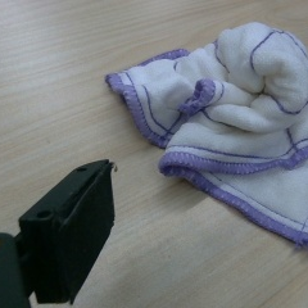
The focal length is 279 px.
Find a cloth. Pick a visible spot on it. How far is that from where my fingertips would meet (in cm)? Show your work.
Where the fingertips would meet: pixel (222, 169), depth ≈ 11.2 cm
Cloth: pixel (246, 122), depth ≈ 14.0 cm
Ahead = object depth - fingertip depth = 14.0 - 11.2 = 2.8 cm
Right of the fingertips ≈ 1.5 cm
Down from the fingertips ≈ -2.2 cm
Distance = √(ahead² + right² + down²) = √(2.8² + 1.5² + (-2.2)²) = 3.9 cm
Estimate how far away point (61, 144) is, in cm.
14.8
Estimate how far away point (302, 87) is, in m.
0.134
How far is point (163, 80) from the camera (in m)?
0.153
